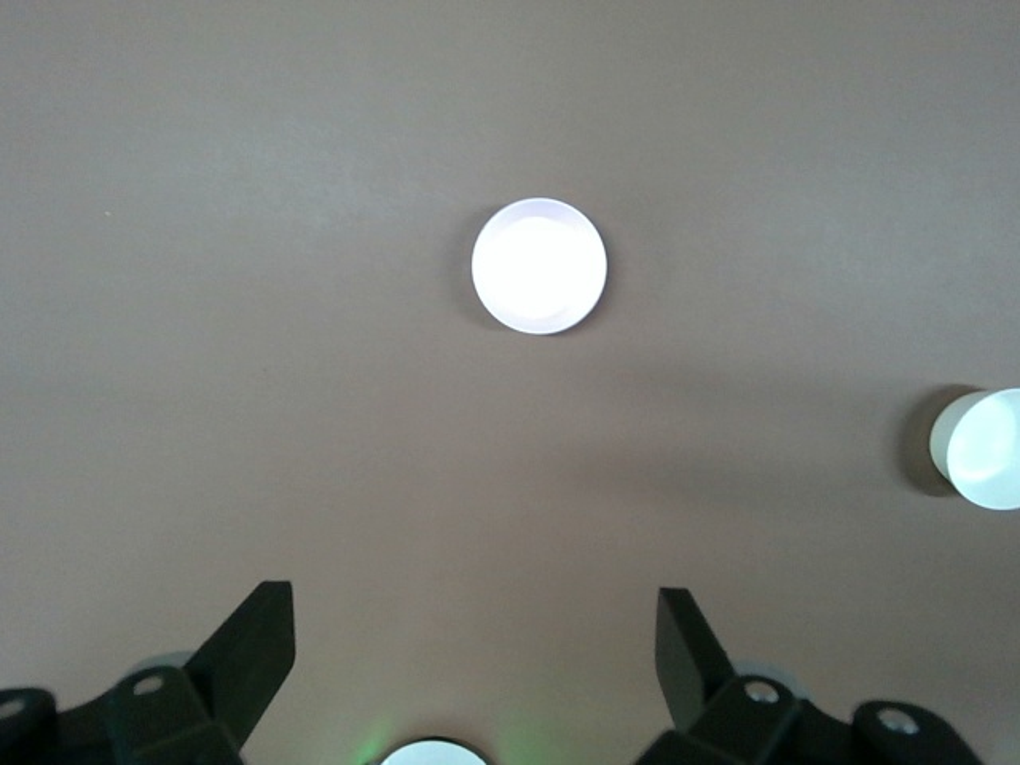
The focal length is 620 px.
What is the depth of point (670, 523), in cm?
63.9
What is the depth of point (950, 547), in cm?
64.1
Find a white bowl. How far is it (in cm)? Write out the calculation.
Pixel: (980, 450)
Endpoints: (973, 391), (973, 502)
Size in the image = 502 - 391 = 111 px
True size: about 10.6 cm
Depth = focal length * true size / size in the image = 620 * 10.6 / 111 = 59.2 cm
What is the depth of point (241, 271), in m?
0.599
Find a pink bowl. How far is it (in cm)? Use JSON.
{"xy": [539, 265], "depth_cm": 58.8}
